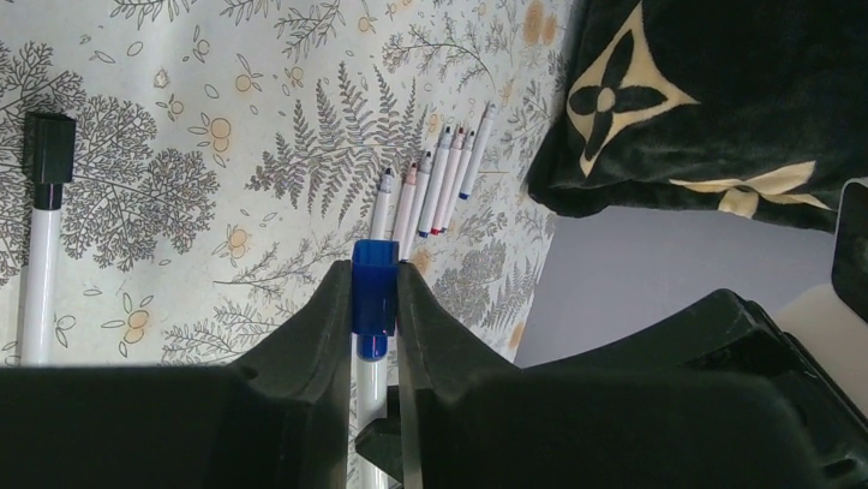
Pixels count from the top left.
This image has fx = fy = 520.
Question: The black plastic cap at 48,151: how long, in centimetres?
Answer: Roughly 3.5 cm

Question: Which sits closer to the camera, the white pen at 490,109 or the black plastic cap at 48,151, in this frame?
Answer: The black plastic cap

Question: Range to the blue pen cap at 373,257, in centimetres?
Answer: Roughly 13.6 cm

